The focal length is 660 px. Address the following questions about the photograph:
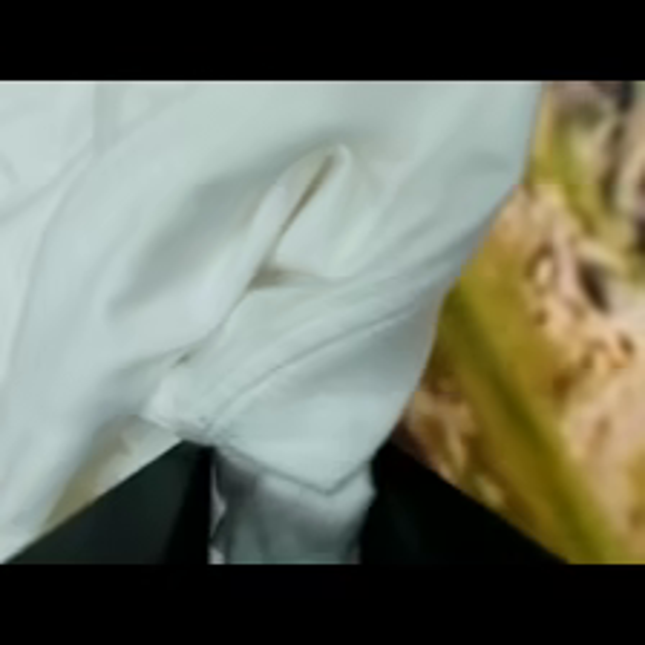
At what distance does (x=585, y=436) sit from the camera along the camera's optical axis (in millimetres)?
153

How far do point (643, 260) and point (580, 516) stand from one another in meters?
0.060

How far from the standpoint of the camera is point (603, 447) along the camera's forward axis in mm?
151

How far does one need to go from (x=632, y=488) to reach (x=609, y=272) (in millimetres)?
48

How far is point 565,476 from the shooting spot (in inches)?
6.19

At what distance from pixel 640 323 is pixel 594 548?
5.3cm

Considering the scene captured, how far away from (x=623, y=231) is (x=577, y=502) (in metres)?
0.063

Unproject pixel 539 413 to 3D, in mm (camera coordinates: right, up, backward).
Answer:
(63, -13, -160)

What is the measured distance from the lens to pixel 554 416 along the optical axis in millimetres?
158

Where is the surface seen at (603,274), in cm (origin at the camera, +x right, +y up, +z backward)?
(7.2, 1.9, -14.7)

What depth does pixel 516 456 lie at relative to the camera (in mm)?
165

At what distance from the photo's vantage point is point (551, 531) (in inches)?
6.33

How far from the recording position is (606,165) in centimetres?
14.5

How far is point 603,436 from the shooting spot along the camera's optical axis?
0.151 meters

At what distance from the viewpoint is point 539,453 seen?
0.161 metres

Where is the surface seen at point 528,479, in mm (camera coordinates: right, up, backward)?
(61, -30, -163)
